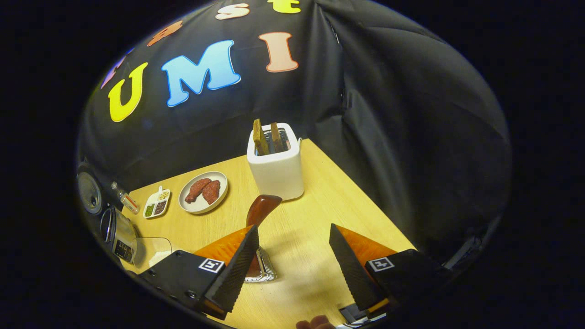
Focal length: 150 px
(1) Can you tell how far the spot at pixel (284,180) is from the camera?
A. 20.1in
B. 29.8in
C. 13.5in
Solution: C. 13.5in
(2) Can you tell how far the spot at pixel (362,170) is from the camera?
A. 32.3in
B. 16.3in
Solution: A. 32.3in
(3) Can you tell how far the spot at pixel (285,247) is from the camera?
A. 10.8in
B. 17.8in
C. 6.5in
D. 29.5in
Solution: A. 10.8in
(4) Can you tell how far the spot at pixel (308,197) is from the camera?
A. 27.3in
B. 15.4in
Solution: B. 15.4in
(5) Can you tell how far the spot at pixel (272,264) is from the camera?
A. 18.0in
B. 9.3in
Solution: B. 9.3in
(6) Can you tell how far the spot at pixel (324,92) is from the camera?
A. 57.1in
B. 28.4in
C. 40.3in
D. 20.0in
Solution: B. 28.4in
